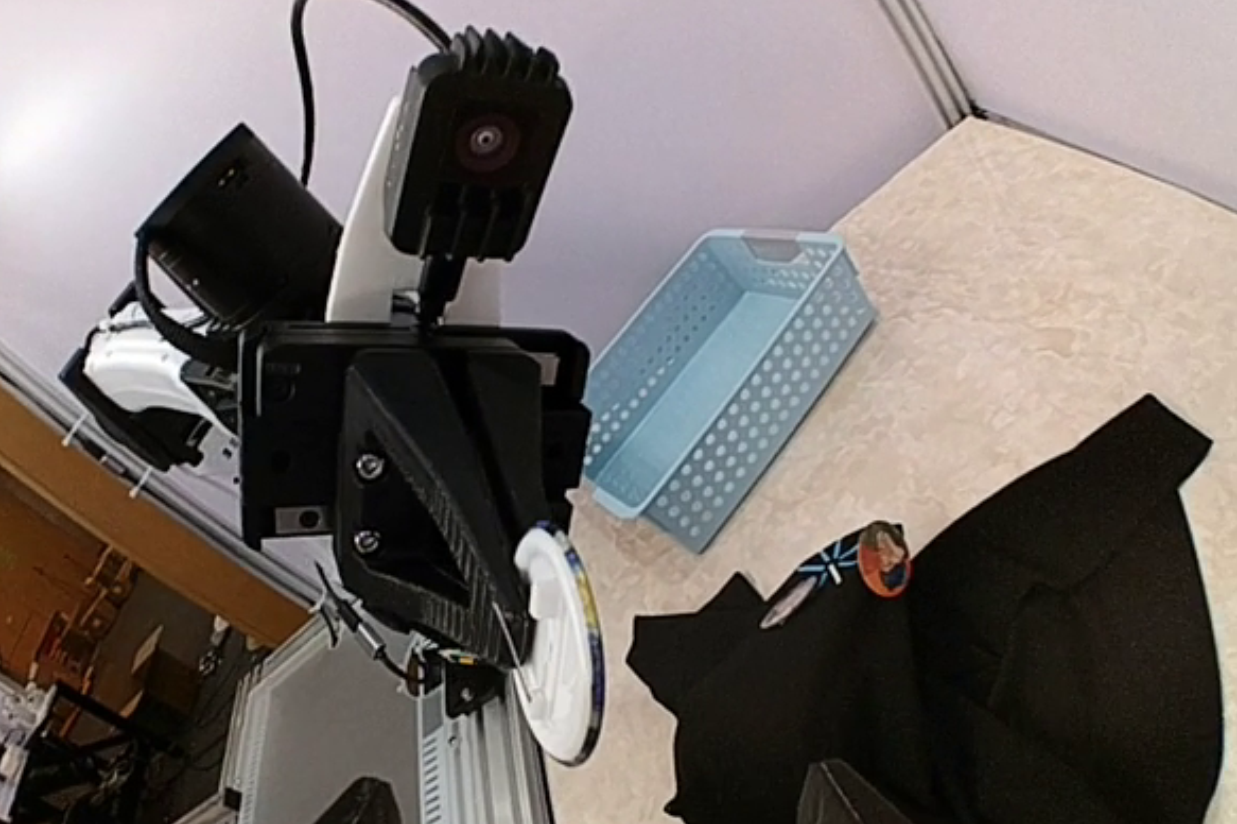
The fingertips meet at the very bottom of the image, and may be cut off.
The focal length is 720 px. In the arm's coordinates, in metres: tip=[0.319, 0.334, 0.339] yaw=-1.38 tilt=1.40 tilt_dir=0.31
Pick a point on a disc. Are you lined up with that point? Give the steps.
Disc: pixel (563, 676)
Where the gripper would land if lowered straight down: below the image
Error right in the image: about -0.005 m
Error up in the image: about 0.024 m
Image right, in the arm's axes = (cos(yaw), sin(yaw)) = (cos(-1.38), sin(-1.38)) = (0.190, -0.982)
Image up, in the arm's axes = (-sin(yaw), cos(yaw)) = (0.982, 0.190)
Move = error right * image right + error up * image up = -0.005 * (0.190, -0.982) + 0.024 * (0.982, 0.190) = (0.023, 0.009) m
New position = tip + move = (0.319, 0.334) + (0.023, 0.009) = (0.342, 0.343) m
Distance to move = sqrt(0.023^2 + 0.009^2) = 0.025 m
Lined up (within 0.02 m)? 0.025 >= 0.02, so no
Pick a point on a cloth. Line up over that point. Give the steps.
Cloth: pixel (1025, 701)
Where the gripper would land if lowered straight down: below the image
Error right in the image: about 0.070 m
Error up in the image: about 0.116 m
Image right, in the arm's axes = (cos(yaw), sin(yaw)) = (cos(-1.38), sin(-1.38)) = (0.190, -0.982)
Image up, in the arm's axes = (-sin(yaw), cos(yaw)) = (0.982, 0.190)
Move = error right * image right + error up * image up = 0.070 * (0.190, -0.982) + 0.116 * (0.982, 0.190) = (0.127, -0.047) m
New position = tip + move = (0.319, 0.334) + (0.127, -0.047) = (0.446, 0.287) m
Distance to move = sqrt(0.127^2 + (-0.047)^2) = 0.135 m
Lined up before moving (within 0.02 m)? 0.135 >= 0.02, so no
